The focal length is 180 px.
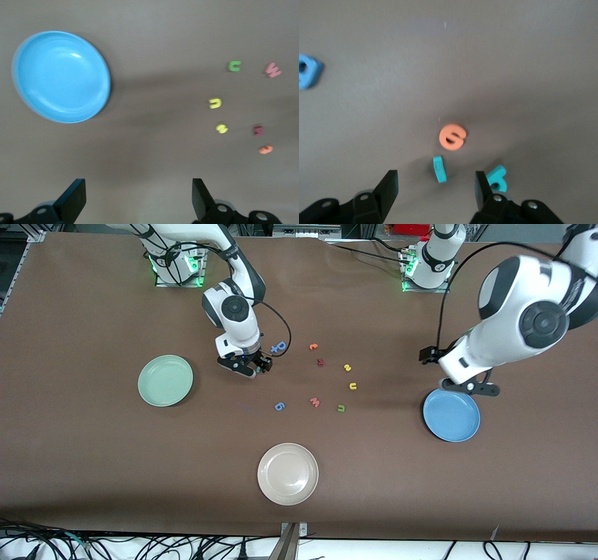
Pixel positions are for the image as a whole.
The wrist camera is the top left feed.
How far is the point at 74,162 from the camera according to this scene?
482 millimetres

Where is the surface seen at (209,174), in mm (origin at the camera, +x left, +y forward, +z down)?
(-168, 518, 173)

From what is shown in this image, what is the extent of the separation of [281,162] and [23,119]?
2.292 ft

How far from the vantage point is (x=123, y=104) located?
1.423 feet

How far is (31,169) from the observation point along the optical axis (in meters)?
0.483

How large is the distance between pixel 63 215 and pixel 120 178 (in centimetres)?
41.1

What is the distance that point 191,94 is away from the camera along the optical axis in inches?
17.10

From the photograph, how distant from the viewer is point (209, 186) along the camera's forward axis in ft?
1.749

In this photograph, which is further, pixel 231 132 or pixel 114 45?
pixel 231 132

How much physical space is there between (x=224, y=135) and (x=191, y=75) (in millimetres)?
186

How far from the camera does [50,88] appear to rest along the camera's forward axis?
40.5cm

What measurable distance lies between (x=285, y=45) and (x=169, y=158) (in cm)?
38.6

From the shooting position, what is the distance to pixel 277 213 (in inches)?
23.18

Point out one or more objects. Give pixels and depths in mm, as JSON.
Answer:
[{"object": "blue plate", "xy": [60, 77], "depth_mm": 398}]

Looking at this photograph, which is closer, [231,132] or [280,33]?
[280,33]

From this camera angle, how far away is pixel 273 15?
0.382 meters

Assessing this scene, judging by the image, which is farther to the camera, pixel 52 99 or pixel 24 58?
pixel 52 99

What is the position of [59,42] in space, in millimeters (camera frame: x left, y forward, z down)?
(188, 369, -148)
